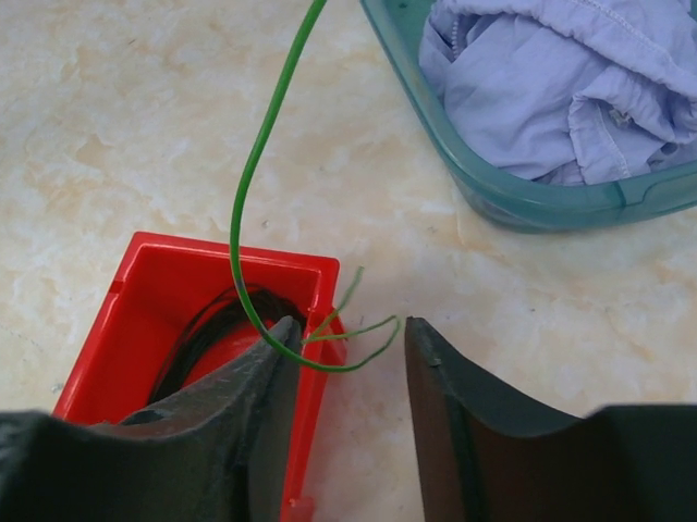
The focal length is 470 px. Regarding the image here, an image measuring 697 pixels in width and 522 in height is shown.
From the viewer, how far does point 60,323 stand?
33.8 cm

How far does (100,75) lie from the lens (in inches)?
17.72

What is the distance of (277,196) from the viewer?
1.193 ft

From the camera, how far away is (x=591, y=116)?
0.968ft

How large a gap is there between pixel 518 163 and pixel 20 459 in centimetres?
30.6

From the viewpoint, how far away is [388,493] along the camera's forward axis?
0.866 feet

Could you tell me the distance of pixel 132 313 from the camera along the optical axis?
260mm

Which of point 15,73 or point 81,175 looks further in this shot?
point 15,73

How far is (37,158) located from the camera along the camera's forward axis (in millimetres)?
412

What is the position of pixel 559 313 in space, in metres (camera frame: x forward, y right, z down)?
(0.297, 0.136, 0.034)

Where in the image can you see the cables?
(233, 228)

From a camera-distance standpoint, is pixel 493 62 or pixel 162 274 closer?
pixel 162 274

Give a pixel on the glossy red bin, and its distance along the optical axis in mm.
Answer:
[150,315], 275 mm

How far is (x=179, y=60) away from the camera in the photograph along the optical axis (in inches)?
17.59

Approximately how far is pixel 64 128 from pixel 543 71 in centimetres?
39.8

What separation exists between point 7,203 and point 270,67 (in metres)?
0.248

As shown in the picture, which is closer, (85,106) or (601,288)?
(601,288)

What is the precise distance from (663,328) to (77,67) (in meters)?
0.539

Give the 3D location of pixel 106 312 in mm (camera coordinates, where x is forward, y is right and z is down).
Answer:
(246, -125, 27)
